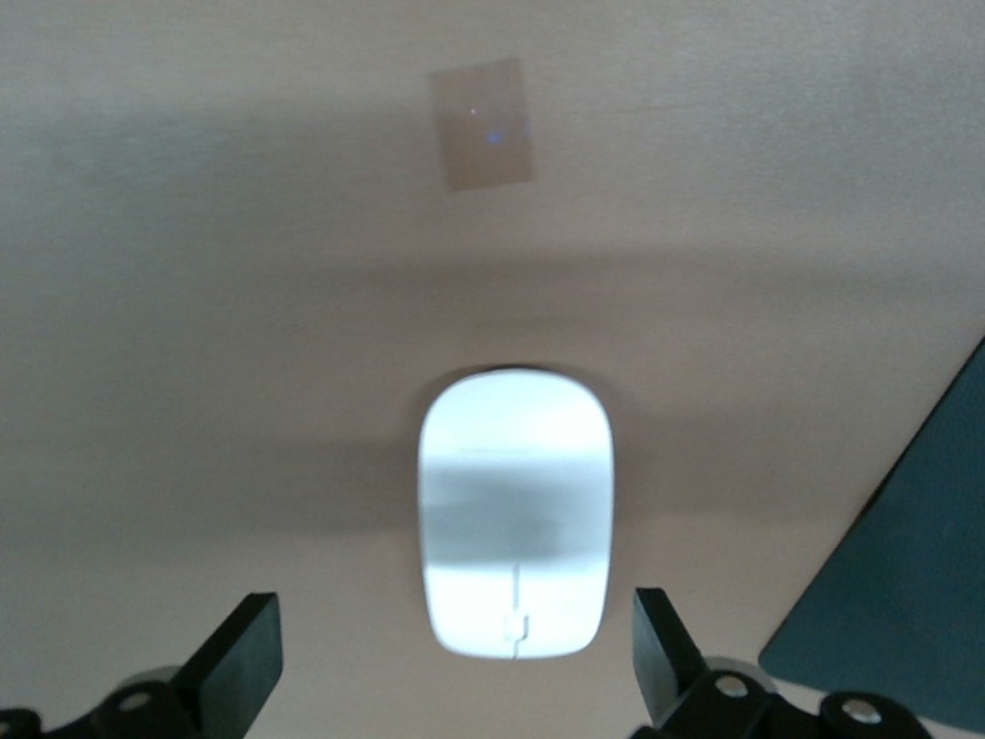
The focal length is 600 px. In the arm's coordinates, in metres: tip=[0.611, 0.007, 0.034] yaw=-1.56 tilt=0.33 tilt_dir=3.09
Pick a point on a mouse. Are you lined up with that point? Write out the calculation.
Mouse: pixel (514, 531)
Going straight down, the gripper lands at: (466, 535)
Offset right in the picture ≈ 0.016 m
Offset up in the picture ≈ 0.001 m
Picture right, in the arm's axes = (cos(yaw), sin(yaw)) = (cos(-1.56), sin(-1.56)) = (0.011, -1.000)
Picture up, in the arm's axes = (-sin(yaw), cos(yaw)) = (1.000, 0.011)
Move = offset right · picture right + offset up · picture up = 0.016 · (0.011, -1.000) + 0.001 · (1.000, 0.011) = (0.001, -0.016) m
New position = tip + move = (0.611, 0.007) + (0.001, -0.016) = (0.612, -0.009) m
Distance to move = √(0.001² + (-0.016)²) = 0.016 m
Lined up (within 0.02 m)? 0.016 < 0.02, so yes
